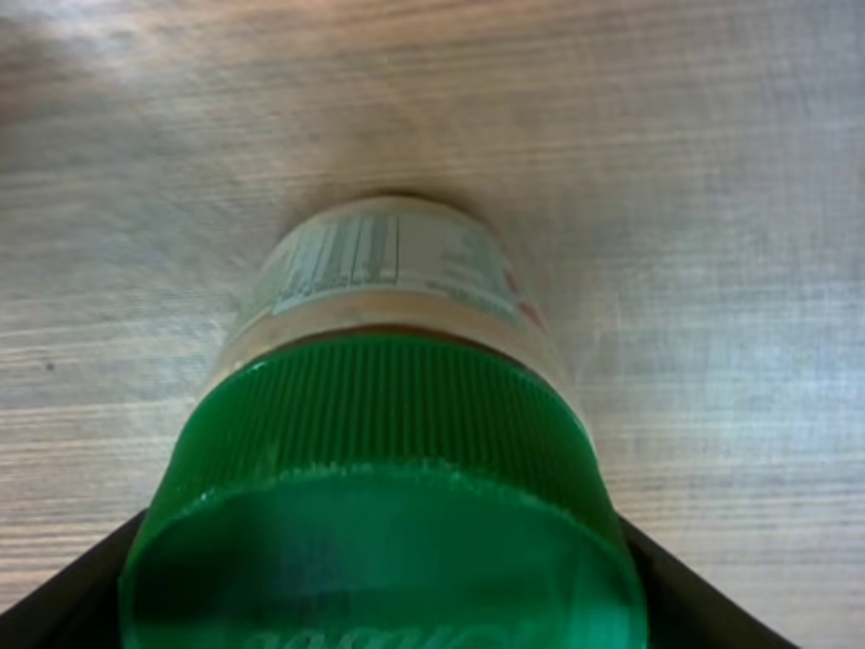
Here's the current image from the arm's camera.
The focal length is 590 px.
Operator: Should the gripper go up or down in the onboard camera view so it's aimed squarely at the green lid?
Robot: up
